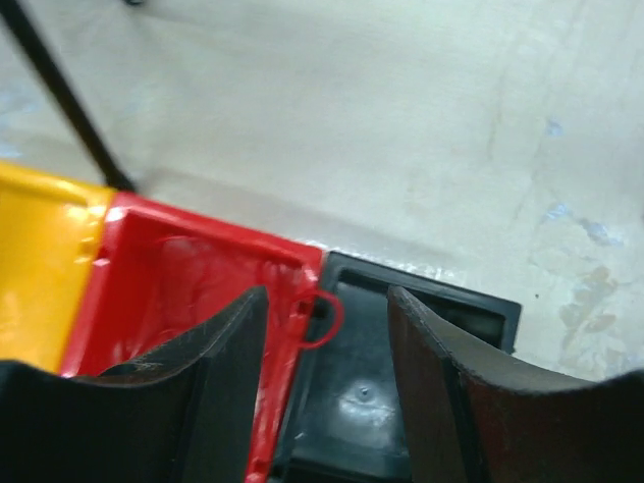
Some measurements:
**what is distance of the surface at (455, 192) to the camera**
31.6 centimetres, roughly.

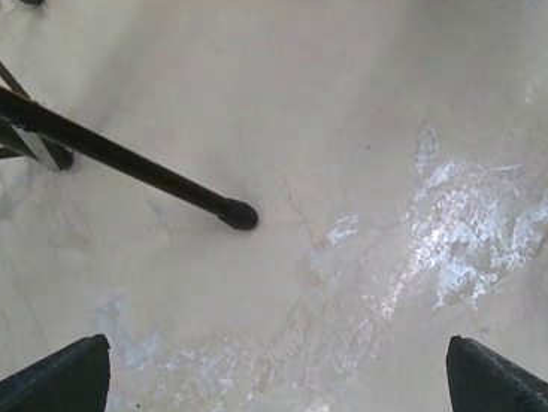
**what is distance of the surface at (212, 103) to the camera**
42.3 centimetres, roughly.

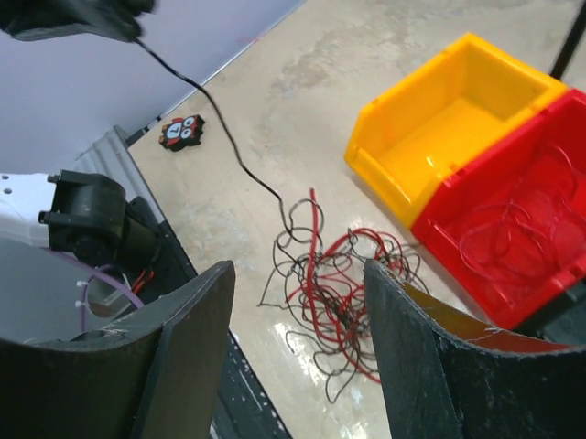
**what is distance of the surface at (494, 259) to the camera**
34.1 centimetres, roughly.

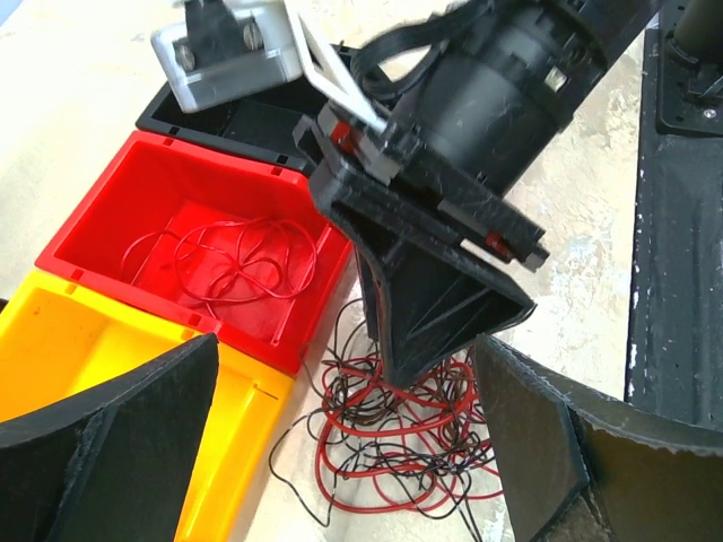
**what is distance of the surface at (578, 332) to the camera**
31.6 centimetres, roughly.

